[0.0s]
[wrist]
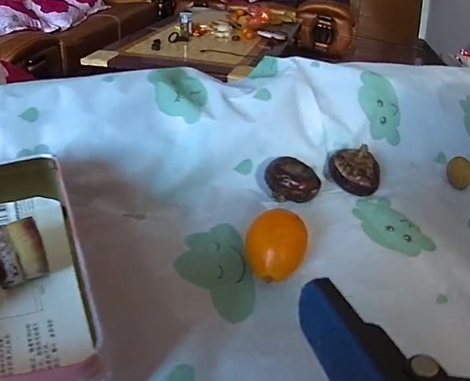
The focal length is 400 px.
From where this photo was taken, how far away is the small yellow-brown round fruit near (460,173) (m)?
Around 0.303m.
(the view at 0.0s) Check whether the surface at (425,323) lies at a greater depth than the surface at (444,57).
no
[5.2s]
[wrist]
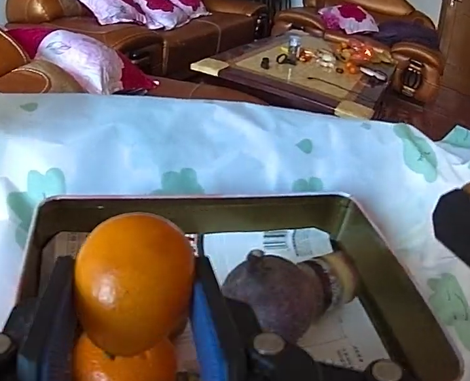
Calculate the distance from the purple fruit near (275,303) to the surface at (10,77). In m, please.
About 0.987m, straight-line.
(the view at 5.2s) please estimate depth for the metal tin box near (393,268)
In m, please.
It's about 0.220m away.
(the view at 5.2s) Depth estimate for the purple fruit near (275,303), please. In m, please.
The purple fruit near (275,303) sits about 0.183m away.
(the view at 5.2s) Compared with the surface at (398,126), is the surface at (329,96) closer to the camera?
no
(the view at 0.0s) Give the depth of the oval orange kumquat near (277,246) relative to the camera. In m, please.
The oval orange kumquat near (277,246) sits about 0.207m away.
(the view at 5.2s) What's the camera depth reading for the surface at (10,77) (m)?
I'd estimate 0.892m.
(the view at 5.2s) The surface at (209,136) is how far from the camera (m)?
The camera is 0.288m from the surface at (209,136).
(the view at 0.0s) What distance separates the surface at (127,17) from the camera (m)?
The depth is 2.674m.
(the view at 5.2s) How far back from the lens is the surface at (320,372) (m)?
Its depth is about 0.076m.
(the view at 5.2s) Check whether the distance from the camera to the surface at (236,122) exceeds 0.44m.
no
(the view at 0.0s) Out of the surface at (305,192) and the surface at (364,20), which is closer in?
That would be the surface at (305,192).
